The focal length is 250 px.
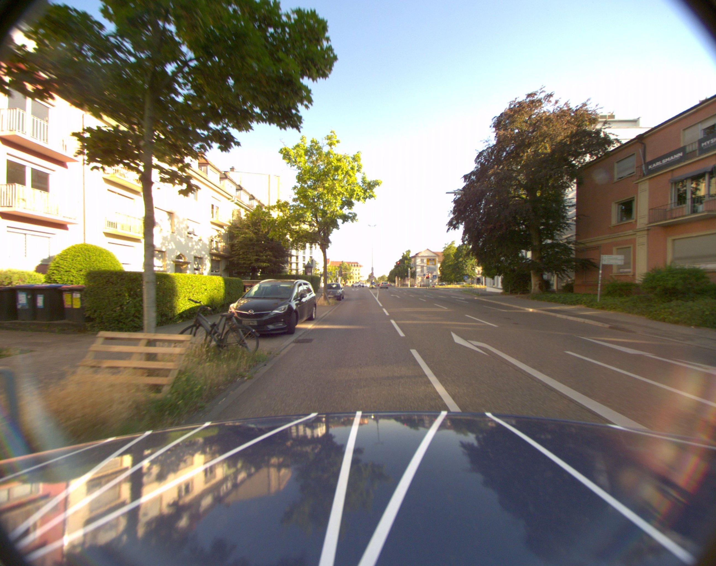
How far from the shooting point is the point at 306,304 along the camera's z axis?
9.04 meters

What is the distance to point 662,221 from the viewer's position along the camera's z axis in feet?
49.9

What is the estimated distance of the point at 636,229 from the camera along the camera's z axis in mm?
16590

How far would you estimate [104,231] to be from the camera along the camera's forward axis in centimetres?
1368

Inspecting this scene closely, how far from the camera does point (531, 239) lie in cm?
2052

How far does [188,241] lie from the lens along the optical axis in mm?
20405

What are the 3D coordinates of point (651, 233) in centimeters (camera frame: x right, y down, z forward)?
(1838, -329, 1582)

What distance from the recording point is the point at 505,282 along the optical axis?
30751mm

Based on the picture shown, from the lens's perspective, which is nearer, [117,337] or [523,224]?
[117,337]

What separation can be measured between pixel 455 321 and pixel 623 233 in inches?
698

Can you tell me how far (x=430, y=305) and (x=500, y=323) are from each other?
717cm

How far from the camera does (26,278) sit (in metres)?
9.47

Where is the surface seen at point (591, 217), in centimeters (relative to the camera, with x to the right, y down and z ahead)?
(1919, -559, 2077)

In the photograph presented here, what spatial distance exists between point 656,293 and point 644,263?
8.11m

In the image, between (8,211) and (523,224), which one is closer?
(8,211)

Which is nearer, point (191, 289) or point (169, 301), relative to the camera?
point (169, 301)

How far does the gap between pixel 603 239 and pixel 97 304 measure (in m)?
29.4

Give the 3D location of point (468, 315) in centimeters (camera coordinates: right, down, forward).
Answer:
(537, 147, 1238)

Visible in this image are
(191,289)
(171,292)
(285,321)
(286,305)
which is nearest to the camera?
(285,321)

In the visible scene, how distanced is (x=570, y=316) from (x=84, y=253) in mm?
22815

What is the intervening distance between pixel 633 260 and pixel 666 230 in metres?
2.98

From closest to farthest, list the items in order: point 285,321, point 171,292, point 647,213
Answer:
point 285,321 → point 171,292 → point 647,213

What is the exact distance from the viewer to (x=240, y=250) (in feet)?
88.0
